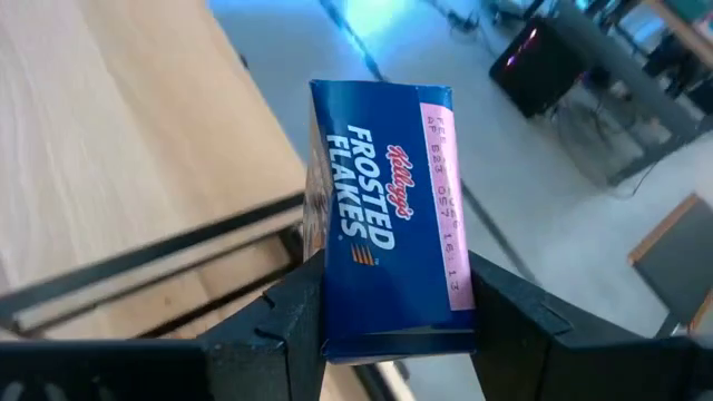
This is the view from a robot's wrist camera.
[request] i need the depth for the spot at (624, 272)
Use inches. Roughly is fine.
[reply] 84 in
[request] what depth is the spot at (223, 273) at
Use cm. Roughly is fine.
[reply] 38 cm
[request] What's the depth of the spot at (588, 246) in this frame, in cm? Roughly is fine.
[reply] 211 cm
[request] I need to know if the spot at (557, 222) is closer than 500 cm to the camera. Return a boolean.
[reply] true
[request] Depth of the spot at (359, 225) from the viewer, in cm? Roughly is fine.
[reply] 9 cm
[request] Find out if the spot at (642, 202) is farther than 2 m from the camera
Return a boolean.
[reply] true
